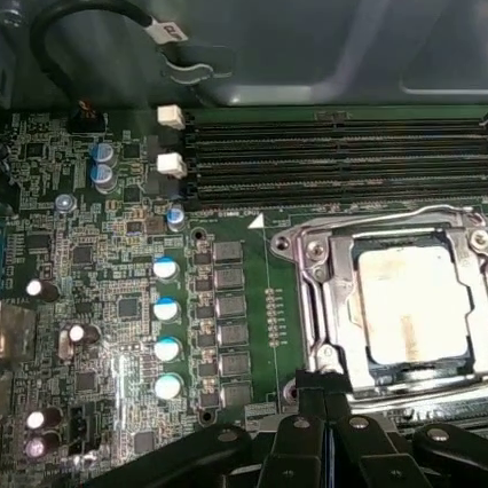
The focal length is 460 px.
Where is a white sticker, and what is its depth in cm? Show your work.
Position in the image: (164, 32)
Endpoints: (147, 32), (183, 32)
Apparent size = 183 - 147 = 36 px
Actual size ≈ 1.2 cm
Depth = focal length * actual size / apparent size = 460 * 1.2 / 36 = 15.3 cm
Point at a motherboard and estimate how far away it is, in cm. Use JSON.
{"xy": [172, 278], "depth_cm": 16.9}
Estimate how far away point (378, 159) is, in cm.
20.1
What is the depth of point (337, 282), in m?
0.18
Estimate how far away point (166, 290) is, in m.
0.17
